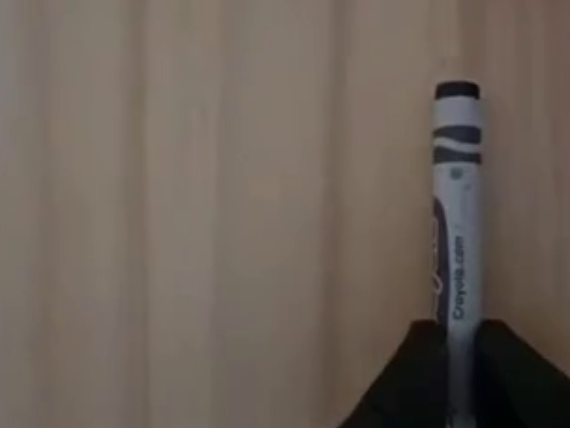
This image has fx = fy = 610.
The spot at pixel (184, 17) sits 11.0 centimetres from the camera.
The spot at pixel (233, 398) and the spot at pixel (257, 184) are 3.6 centimetres apart.
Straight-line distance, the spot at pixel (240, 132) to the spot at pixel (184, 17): 2.2 centimetres.
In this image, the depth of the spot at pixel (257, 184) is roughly 10.4 centimetres.
